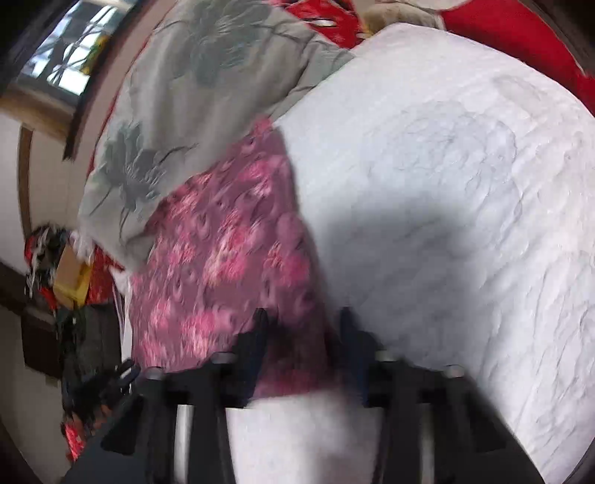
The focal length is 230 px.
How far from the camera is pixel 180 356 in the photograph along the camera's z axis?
196 millimetres

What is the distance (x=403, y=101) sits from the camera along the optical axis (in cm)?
13.2

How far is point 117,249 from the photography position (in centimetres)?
38.1

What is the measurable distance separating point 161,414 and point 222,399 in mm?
23

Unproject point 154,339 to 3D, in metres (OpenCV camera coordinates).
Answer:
(-0.196, 0.116, 0.245)

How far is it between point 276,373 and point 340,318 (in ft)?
0.18

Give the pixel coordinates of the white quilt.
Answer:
[464, 205]

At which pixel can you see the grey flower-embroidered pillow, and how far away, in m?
(178, 111), 0.237 m

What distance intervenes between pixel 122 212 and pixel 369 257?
44.6cm

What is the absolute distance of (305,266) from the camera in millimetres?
140

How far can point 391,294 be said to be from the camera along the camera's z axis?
10.6 cm

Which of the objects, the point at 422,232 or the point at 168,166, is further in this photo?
the point at 168,166

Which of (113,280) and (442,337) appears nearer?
(442,337)

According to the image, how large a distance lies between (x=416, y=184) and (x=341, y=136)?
3.31 inches

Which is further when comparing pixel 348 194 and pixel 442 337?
pixel 348 194

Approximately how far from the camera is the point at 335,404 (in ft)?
0.34

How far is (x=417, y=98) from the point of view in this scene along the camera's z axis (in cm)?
12.4

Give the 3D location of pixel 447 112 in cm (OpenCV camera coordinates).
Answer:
(9.6, -9.2, 10.5)

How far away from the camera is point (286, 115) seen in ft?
0.83
